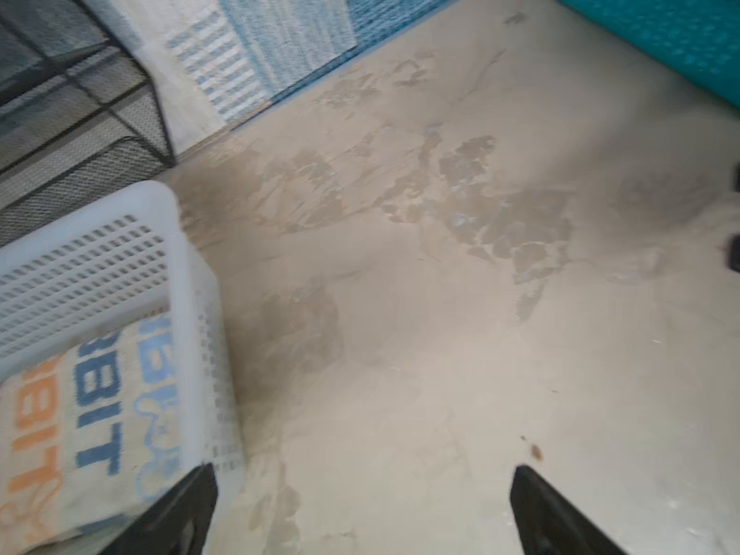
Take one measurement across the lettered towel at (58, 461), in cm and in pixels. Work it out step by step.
Physical span ≈ 14.5 cm
Edges: (23, 372), (87, 531)
Span in pixels = √((87 - 23)² + (531 - 372)²) = 171 px
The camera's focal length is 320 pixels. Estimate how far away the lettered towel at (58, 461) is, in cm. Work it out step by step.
Distance from the camera = focal length × physical span / span in pixels = 320 × 14.5 / 171 = 27.1 cm
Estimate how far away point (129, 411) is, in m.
0.252
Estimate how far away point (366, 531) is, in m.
0.233
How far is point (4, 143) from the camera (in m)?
0.336
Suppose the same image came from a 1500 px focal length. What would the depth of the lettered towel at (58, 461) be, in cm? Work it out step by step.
Distance from the camera = focal length × physical span / span in pixels = 1500 × 14.5 / 171 = 127.2 cm
